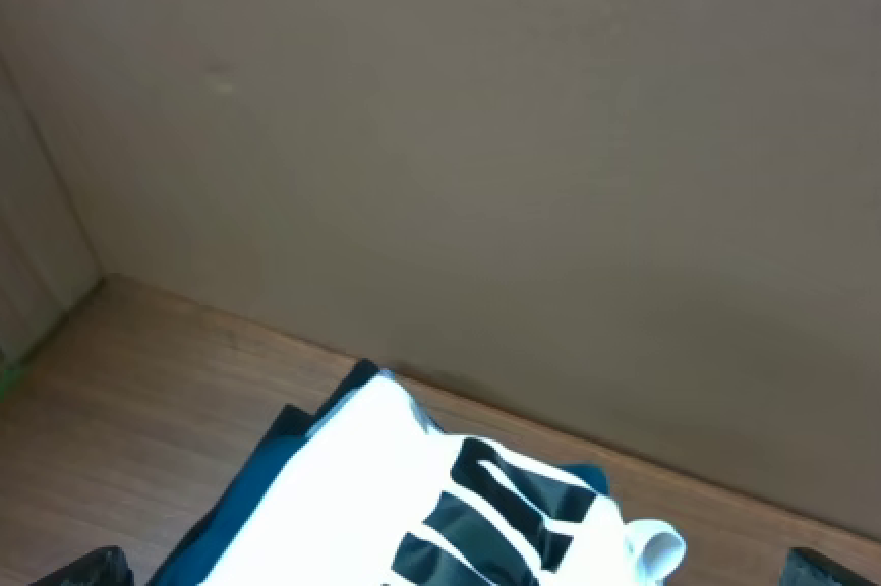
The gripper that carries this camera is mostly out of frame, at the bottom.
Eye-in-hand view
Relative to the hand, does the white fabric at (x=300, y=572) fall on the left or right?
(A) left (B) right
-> (A)
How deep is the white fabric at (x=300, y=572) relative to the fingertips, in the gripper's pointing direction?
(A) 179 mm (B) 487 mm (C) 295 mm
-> (A)
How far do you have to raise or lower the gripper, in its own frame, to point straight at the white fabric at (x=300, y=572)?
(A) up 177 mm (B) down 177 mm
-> (B)
